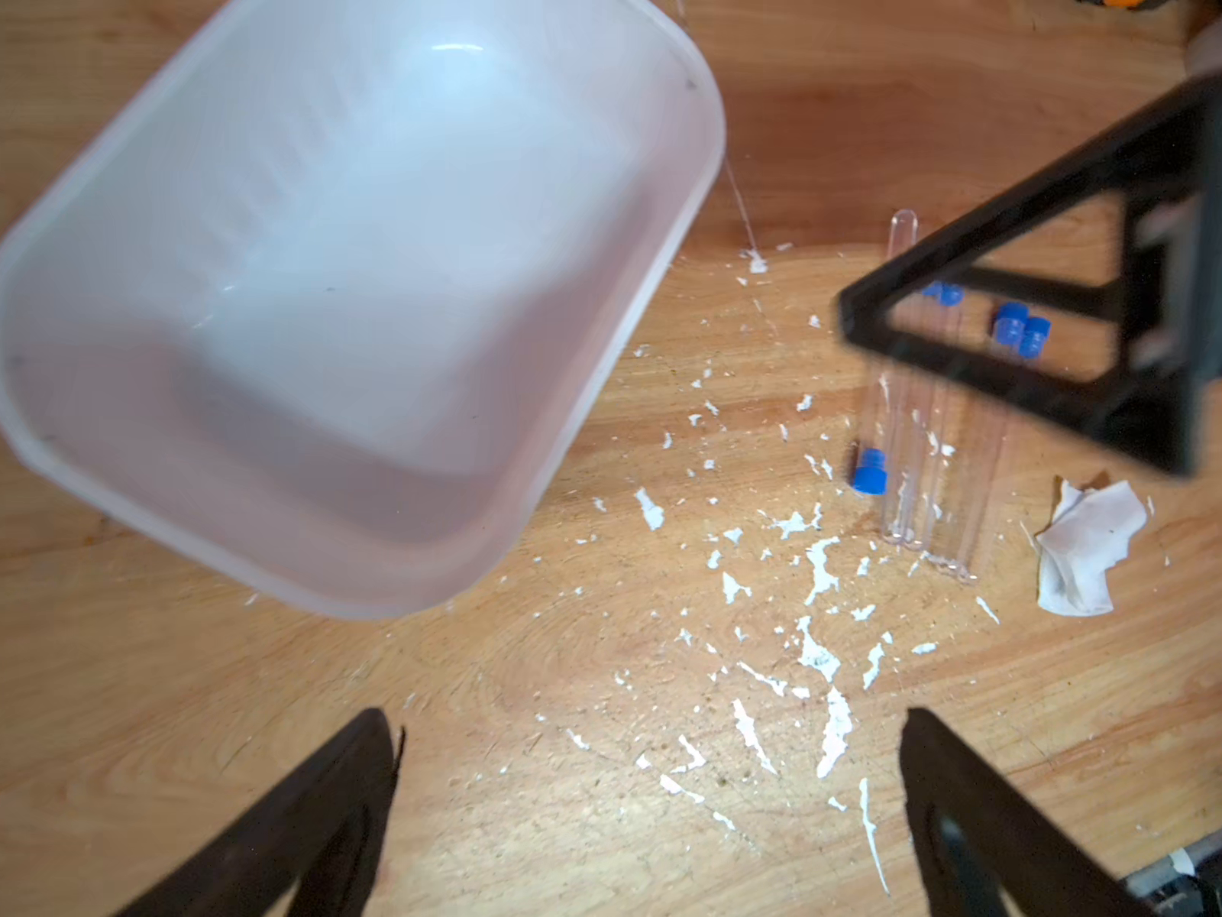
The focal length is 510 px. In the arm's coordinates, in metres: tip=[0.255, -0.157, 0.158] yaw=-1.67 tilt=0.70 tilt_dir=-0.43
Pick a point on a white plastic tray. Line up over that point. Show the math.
White plastic tray: at (307, 313)
Where the gripper would land: (565, 625)
Offset right in the image ≈ -0.112 m
Offset up in the image ≈ 0.124 m
Image right, in the arm's axes = (cos(yaw), sin(yaw)) = (cos(-1.67), sin(-1.67)) = (-0.099, -0.995)
Image up, in the arm's axes = (-sin(yaw), cos(yaw)) = (0.995, -0.099)
Move = offset right × image right + offset up × image up = -0.112 × (-0.099, -0.995) + 0.124 × (0.995, -0.099) = (0.134, 0.099) m
Target = tip + move = (0.255, -0.157) + (0.134, 0.099) = (0.389, -0.058) m
Length of the move = √(0.134² + 0.099²) = 0.167 m
Lined up before the move (within 0.02 m)? 0.167 ≥ 0.02, so no
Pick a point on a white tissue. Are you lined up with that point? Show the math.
White tissue: at (1096, 517)
Where the gripper would land: (565, 625)
Offset right in the image ≈ 0.305 m
Offset up in the image ≈ 0.046 m
Image right, in the arm's axes = (cos(yaw), sin(yaw)) = (cos(-1.67), sin(-1.67)) = (-0.099, -0.995)
Image up, in the arm's axes = (-sin(yaw), cos(yaw)) = (0.995, -0.099)
Move = offset right × image right + offset up × image up = 0.305 × (-0.099, -0.995) + 0.046 × (0.995, -0.099) = (0.016, -0.308) m
Target = tip + move = (0.255, -0.157) + (0.016, -0.308) = (0.271, -0.465) m
Length of the move = √(0.016² + (-0.308)²) = 0.308 m
Lined up (within 0.02 m)? 0.308 ≥ 0.02, so no
